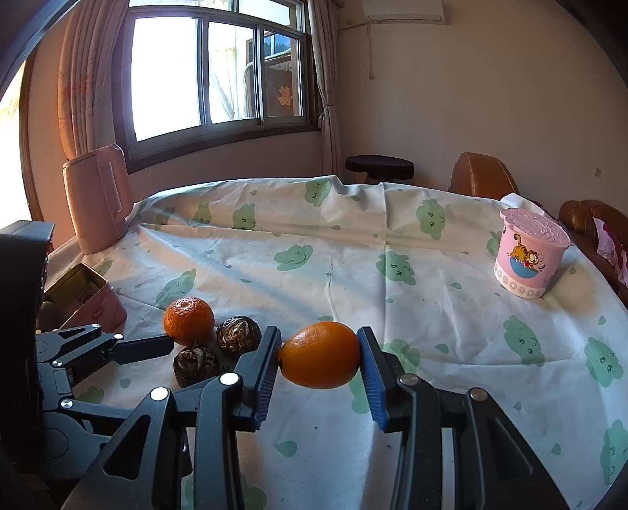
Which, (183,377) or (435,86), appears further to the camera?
(435,86)

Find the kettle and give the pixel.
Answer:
[98, 195]

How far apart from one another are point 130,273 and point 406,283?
14.90 inches

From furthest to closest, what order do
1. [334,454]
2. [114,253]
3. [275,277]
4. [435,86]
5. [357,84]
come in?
[357,84] > [435,86] > [114,253] > [275,277] > [334,454]

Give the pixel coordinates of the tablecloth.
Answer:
(431, 314)

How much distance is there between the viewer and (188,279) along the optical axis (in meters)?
0.263

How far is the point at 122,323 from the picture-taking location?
0.201 metres

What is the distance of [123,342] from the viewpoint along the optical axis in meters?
0.124

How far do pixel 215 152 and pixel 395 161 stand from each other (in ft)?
4.797

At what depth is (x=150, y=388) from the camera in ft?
0.471

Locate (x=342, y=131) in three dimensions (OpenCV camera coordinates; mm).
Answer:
(270, -1458, 2218)

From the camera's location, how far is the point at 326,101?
72.63 inches

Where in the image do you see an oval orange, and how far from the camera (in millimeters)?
(320,355), 100 millimeters

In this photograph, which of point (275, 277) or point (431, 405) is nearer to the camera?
point (431, 405)

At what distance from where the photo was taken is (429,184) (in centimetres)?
207.2

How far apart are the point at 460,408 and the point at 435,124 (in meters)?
2.422

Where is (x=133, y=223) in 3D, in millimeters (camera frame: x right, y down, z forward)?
(-423, -107, 430)

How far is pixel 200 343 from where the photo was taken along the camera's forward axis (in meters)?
0.168

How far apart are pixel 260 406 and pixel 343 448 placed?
83 millimetres

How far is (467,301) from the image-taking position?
215 millimetres
